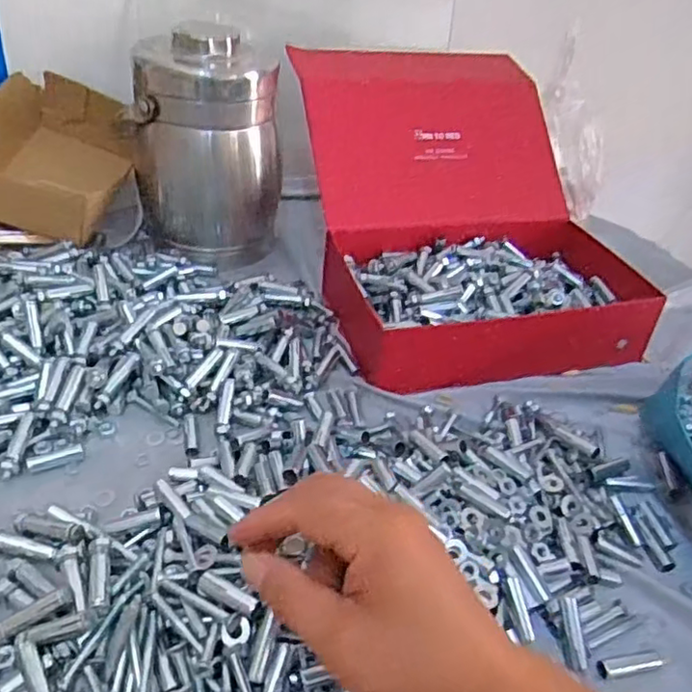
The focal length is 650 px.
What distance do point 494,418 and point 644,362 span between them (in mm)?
202

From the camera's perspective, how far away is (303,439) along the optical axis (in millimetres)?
503

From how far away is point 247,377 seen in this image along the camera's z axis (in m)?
0.559

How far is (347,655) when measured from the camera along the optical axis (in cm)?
27.7

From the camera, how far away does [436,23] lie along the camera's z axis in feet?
2.724

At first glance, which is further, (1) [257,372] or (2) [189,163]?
(2) [189,163]

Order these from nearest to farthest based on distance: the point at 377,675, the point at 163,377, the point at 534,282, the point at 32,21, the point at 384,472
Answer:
the point at 377,675 < the point at 384,472 < the point at 163,377 < the point at 534,282 < the point at 32,21

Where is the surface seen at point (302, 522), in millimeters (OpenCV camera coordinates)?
(-20, 83, 302)

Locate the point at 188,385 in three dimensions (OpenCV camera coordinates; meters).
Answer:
(-0.134, 0.033, 0.549)

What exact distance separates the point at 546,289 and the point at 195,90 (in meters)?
0.406

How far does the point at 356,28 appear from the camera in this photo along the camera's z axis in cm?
87.5

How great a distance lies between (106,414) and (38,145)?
415 millimetres

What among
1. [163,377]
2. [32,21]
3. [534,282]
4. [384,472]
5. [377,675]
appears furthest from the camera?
[32,21]

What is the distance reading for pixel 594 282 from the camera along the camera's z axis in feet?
2.325

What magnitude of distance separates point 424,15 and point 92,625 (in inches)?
30.99

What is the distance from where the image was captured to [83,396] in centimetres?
52.1

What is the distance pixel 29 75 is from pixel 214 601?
679 mm

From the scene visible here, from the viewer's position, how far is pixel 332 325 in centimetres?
66.3

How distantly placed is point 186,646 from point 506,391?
1.203 feet

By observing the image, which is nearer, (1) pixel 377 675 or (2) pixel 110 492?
(1) pixel 377 675

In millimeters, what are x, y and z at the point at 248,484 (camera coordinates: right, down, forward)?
(-69, 97, 454)

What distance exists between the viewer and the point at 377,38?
872 millimetres

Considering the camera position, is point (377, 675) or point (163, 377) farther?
point (163, 377)
